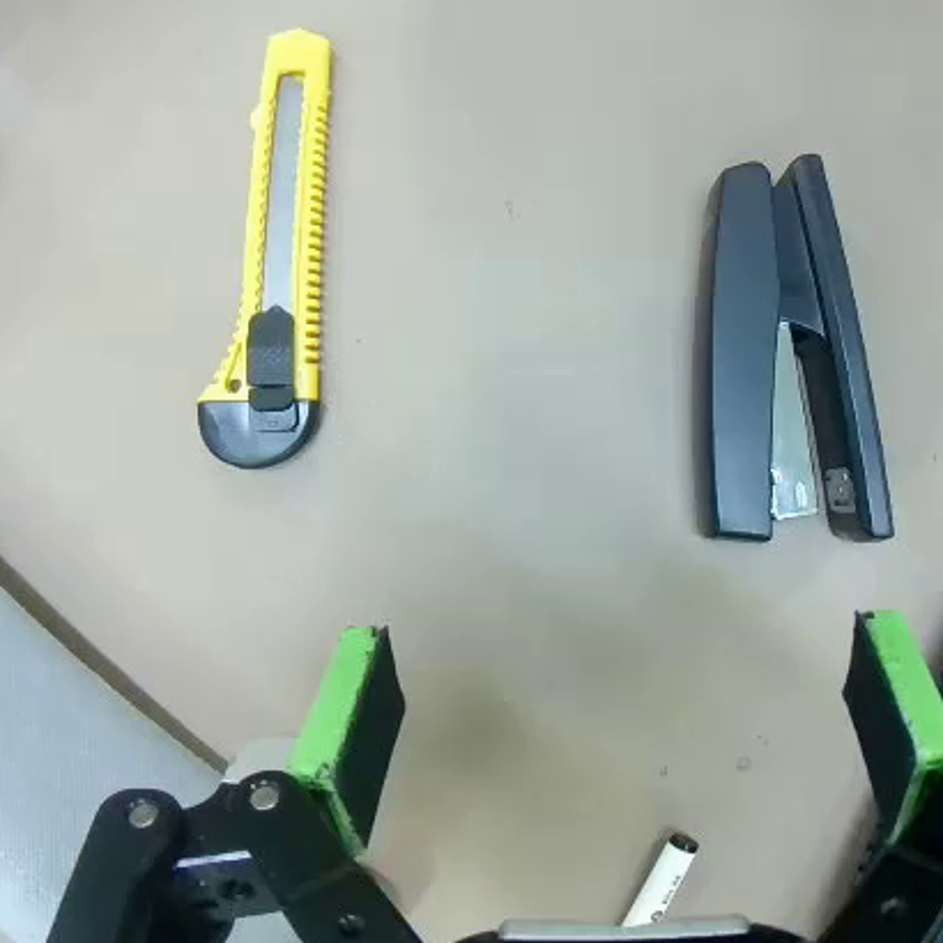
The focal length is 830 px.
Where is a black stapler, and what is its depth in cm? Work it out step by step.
Location: (794, 451)
Opposite edges: (781, 179), (800, 514)
Apparent span = √((800 - 781)² + (514 - 179)²) = 336 px
Real span ≈ 10.3 cm
Distance from the camera = focal length · real span / apparent span = 830 · 10.3 / 336 = 25.4 cm
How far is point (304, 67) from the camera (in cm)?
24.9
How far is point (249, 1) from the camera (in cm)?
25.7
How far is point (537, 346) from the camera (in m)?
0.255
